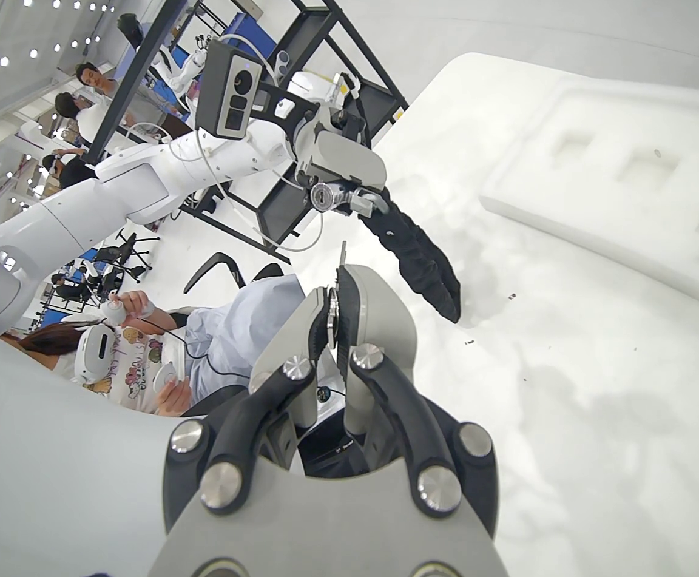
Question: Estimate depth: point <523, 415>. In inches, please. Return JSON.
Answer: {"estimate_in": 13.1}

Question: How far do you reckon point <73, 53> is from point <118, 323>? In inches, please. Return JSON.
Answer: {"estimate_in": 264.2}

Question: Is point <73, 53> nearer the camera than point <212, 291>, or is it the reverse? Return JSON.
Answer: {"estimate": "point <212, 291>"}

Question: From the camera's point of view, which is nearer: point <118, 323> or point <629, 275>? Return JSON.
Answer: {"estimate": "point <629, 275>"}

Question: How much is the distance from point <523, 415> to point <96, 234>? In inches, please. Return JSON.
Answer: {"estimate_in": 24.4}

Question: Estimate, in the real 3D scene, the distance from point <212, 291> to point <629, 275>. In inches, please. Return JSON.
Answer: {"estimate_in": 99.6}

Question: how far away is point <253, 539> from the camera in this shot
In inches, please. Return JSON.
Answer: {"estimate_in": 2.0}

